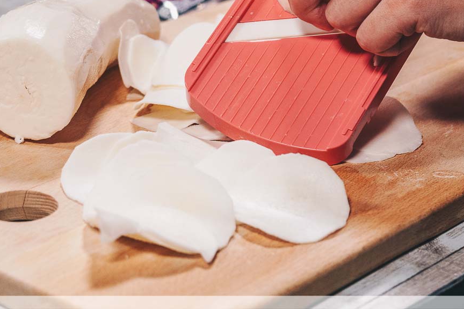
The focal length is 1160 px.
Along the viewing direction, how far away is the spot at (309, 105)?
0.659 m.
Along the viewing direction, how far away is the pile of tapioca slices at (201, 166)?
0.617 m.
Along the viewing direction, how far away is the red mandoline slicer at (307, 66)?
0.673 m.
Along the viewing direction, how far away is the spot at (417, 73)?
0.762 m.
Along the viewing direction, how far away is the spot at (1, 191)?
0.620 m.
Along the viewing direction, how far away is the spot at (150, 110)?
0.710 m.
